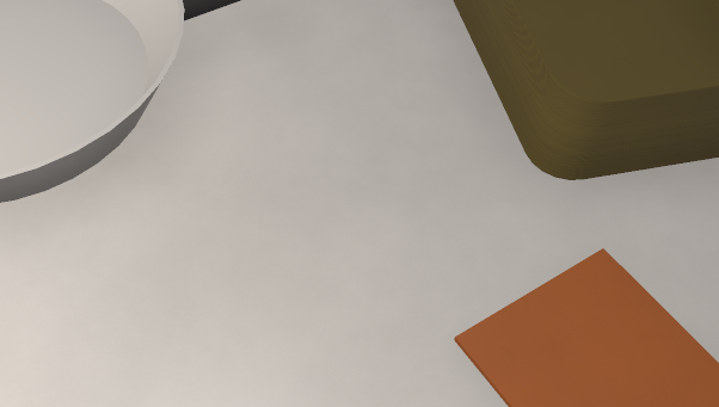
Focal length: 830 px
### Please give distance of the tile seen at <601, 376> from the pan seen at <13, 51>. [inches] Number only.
15.6

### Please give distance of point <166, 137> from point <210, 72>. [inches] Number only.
2.4

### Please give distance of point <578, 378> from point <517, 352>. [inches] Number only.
1.2

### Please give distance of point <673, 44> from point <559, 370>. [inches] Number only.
10.3

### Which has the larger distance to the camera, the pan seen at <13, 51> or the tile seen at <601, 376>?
pan

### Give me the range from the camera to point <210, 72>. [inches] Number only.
20.5

